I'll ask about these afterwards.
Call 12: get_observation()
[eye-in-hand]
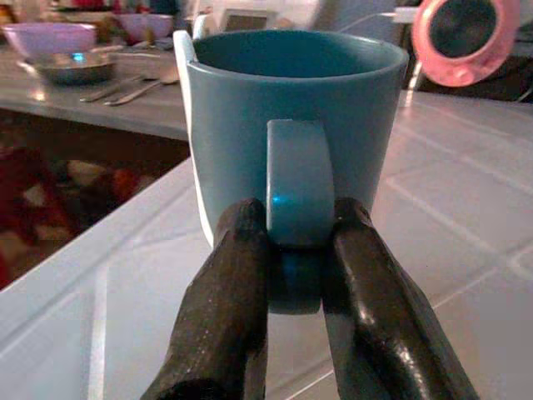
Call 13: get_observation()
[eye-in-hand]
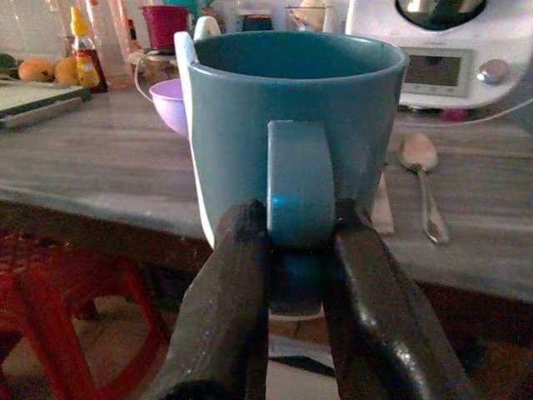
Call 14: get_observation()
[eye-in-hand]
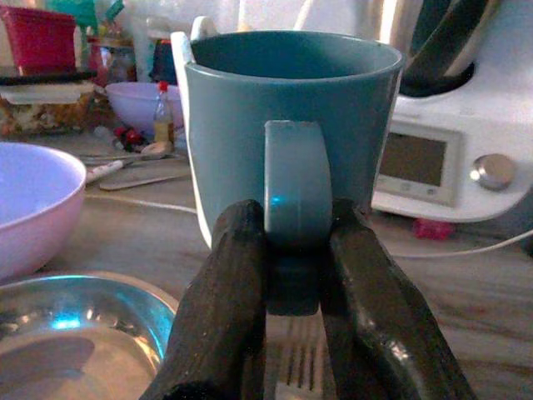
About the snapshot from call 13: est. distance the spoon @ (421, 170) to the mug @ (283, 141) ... 321 millimetres.
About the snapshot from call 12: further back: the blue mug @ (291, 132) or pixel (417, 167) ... Pixel (417, 167).
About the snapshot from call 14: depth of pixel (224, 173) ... 110 millimetres.
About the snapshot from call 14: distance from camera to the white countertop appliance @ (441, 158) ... 338 millimetres.
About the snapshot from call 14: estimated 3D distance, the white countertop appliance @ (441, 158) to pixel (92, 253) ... 333 millimetres.
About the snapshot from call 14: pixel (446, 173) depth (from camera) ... 335 millimetres.
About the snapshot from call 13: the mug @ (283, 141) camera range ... 87 millimetres.
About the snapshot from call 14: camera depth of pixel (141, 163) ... 462 millimetres.
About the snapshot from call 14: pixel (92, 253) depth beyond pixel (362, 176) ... 155 millimetres.
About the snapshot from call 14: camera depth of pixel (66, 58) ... 586 millimetres.
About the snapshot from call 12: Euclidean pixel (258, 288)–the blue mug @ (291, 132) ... 44 millimetres.
